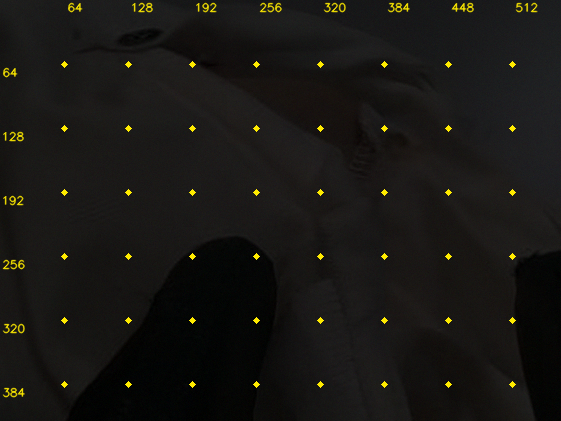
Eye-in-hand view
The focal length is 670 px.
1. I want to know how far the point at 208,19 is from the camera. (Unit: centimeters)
17.5
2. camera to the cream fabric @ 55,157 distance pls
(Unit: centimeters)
13.0
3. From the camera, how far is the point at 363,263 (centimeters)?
11.4
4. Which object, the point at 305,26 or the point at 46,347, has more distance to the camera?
point at 305,26
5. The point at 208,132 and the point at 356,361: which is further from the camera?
point at 208,132
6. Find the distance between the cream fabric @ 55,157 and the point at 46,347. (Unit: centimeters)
4.0
